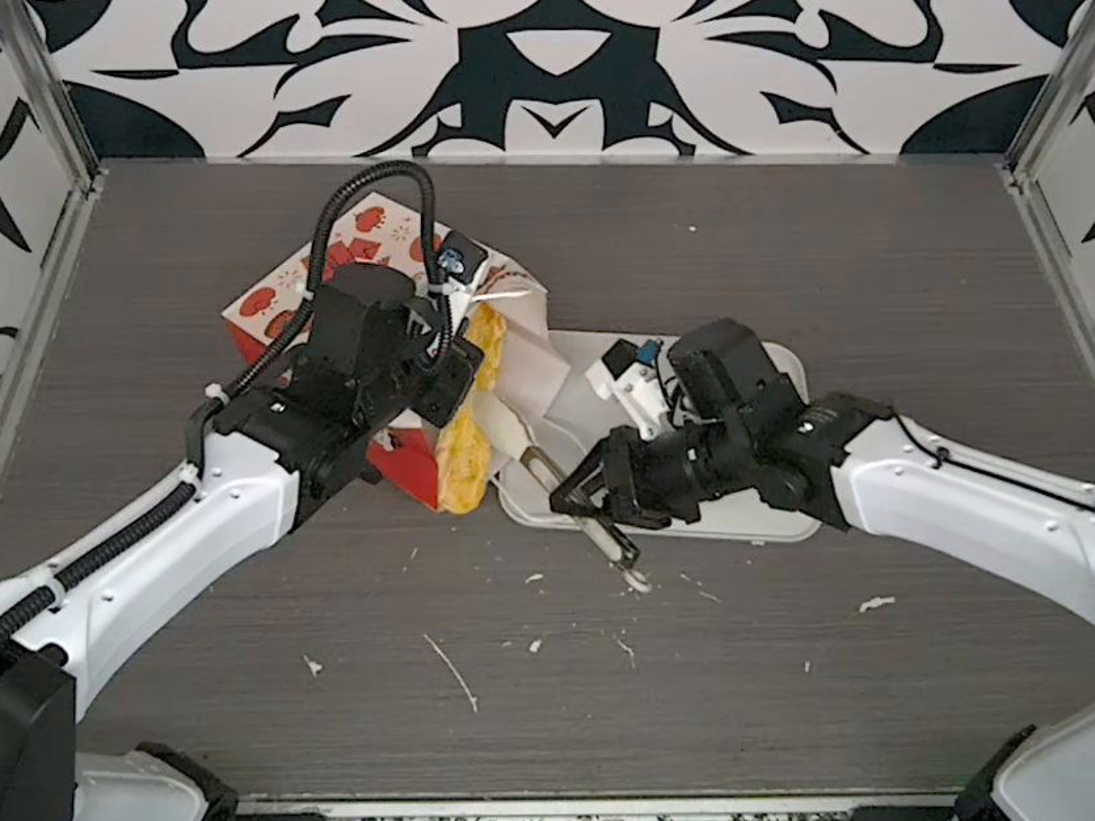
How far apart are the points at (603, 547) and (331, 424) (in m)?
0.257
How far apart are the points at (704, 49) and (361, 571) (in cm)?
69.1
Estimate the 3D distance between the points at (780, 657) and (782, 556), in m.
0.092
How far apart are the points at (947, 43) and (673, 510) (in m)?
0.700
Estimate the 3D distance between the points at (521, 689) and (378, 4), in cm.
72.3
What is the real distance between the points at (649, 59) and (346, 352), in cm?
66.8
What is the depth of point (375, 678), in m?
0.847
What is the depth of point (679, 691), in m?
0.844
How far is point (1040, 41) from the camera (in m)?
1.157
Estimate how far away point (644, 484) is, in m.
0.743
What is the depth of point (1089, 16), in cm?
110.7
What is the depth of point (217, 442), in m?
0.579
